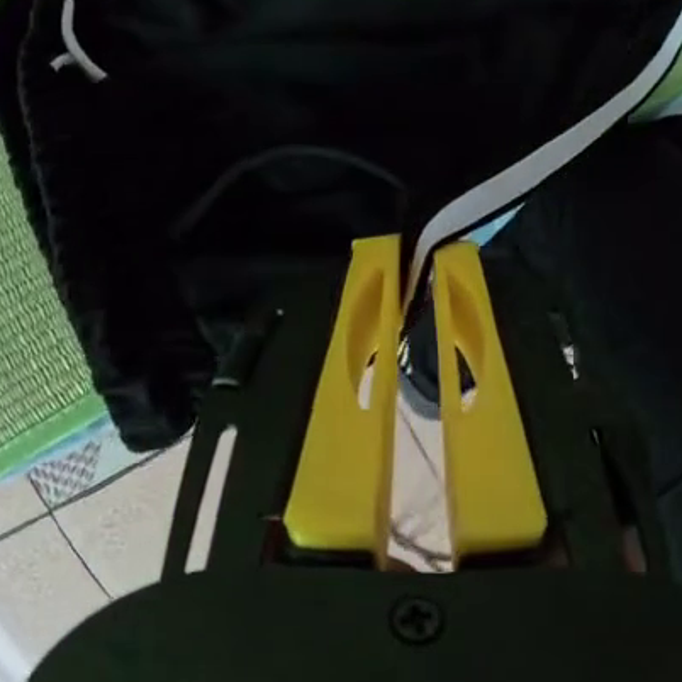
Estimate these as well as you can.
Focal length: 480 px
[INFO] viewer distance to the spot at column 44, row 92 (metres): 0.218
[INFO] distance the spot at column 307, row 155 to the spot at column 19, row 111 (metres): 0.176
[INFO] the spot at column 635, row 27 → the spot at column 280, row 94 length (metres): 0.354
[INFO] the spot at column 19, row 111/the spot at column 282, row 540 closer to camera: spot at column 282, row 540
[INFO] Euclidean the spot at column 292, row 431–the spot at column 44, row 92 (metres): 0.257
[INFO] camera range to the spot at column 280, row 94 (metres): 0.276
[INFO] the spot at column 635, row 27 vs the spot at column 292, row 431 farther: spot at column 635, row 27
